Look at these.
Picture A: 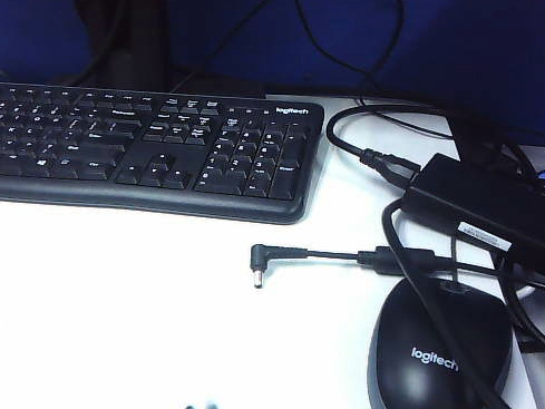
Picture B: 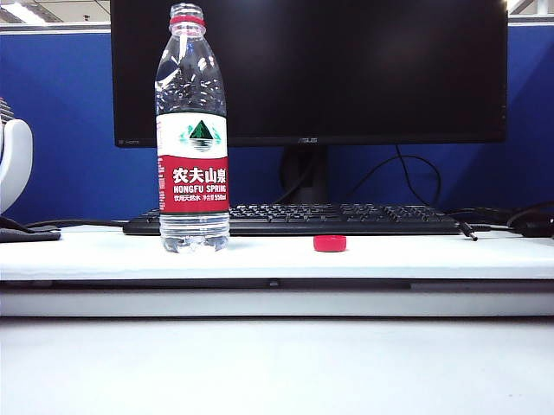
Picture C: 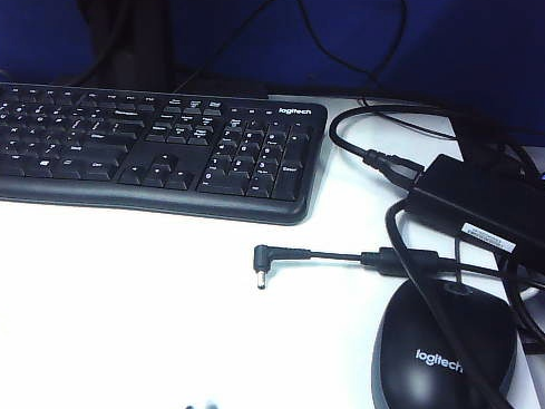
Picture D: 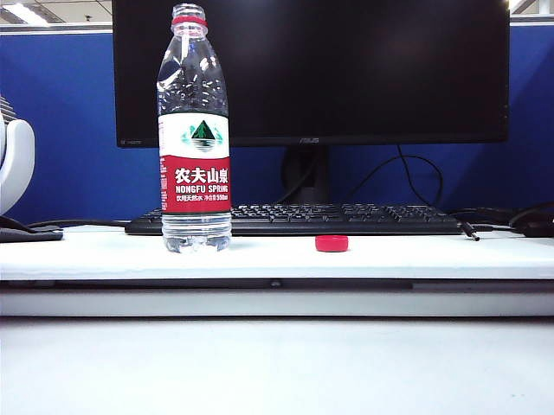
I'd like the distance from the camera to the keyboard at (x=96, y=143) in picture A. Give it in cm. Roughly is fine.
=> 43
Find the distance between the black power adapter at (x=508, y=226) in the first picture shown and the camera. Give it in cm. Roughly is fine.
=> 35
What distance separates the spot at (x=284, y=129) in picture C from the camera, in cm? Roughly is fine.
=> 45
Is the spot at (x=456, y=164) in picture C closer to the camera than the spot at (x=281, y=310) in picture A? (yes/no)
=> No.
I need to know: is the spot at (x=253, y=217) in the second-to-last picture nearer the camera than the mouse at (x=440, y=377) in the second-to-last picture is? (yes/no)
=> No.
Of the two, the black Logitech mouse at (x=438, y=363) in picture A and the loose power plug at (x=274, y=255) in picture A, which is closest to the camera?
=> black Logitech mouse
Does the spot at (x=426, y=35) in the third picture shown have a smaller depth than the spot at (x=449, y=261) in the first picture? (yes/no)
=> No.
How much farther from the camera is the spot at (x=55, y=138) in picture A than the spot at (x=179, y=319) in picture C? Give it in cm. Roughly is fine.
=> 13
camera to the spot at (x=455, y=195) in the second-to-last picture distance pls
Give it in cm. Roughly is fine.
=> 37
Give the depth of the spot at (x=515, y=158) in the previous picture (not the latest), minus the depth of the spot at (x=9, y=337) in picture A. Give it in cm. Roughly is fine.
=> 28
